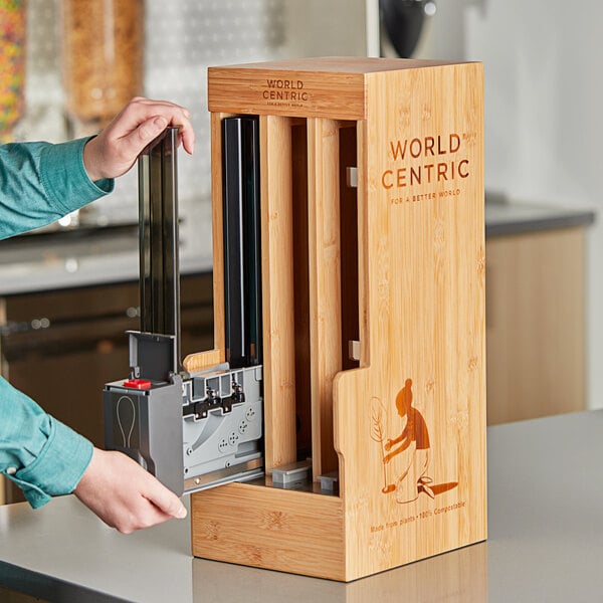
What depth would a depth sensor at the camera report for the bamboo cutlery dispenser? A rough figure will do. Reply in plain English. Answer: The camera is separated from the bamboo cutlery dispenser by 2.8 metres.
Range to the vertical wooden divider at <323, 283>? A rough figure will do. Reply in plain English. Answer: The distance from the camera to the vertical wooden divider at <323, 283> is 2.7 metres.
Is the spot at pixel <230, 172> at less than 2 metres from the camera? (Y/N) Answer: N
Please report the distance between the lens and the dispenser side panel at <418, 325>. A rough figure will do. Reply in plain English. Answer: From the viewpoint of this photo, the dispenser side panel at <418, 325> is 2.8 metres away.
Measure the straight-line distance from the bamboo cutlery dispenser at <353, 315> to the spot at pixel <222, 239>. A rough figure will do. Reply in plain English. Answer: The real-world distance between the bamboo cutlery dispenser at <353, 315> and the spot at pixel <222, 239> is approximately 0.2 metres.
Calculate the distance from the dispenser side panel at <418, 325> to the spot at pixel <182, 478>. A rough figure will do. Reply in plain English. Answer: The real-world distance between the dispenser side panel at <418, 325> and the spot at pixel <182, 478> is approximately 0.4 metres.
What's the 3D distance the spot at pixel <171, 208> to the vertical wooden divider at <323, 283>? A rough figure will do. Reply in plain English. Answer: Measured in 3D, the distance from the spot at pixel <171, 208> to the vertical wooden divider at <323, 283> is 0.2 metres.
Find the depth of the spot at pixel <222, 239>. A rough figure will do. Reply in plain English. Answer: Relative to the camera, the spot at pixel <222, 239> sits at a depth of 2.8 metres.
